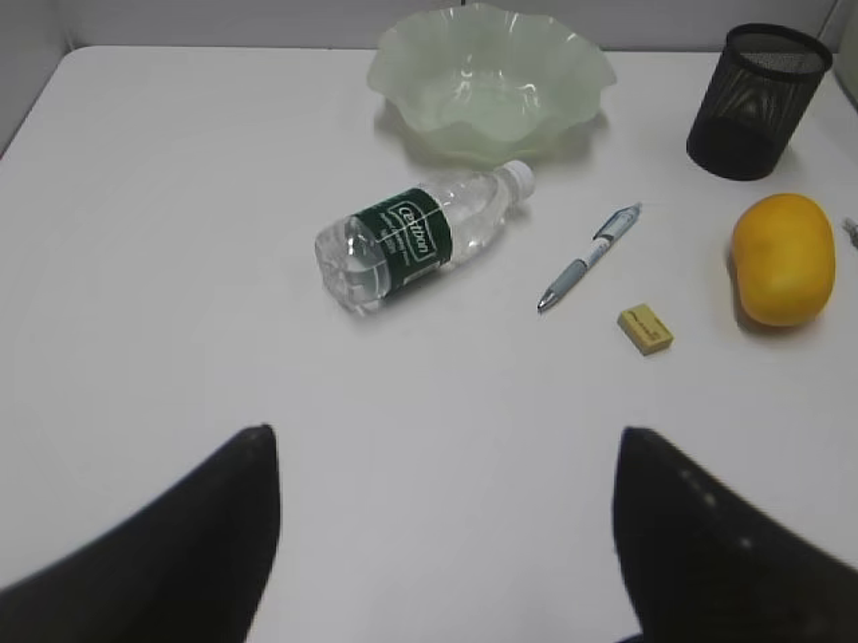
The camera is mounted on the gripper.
Laterally, the mango seen at (x=782, y=248) lies away from the gripper tips by 23 centimetres right.
Relative to the gripper, the yellow eraser seen at (x=638, y=322) is on the right.
Comparing the bottle seen at (x=433, y=227) with the pen seen at (x=624, y=217), the fingertips are nearer to the bottle.
Along the gripper's pointing direction, the mango seen at (x=782, y=248) lies ahead of the fingertips by 33 centimetres.
To be level with the yellow eraser seen at (x=638, y=322), the gripper must still advance 31 centimetres.
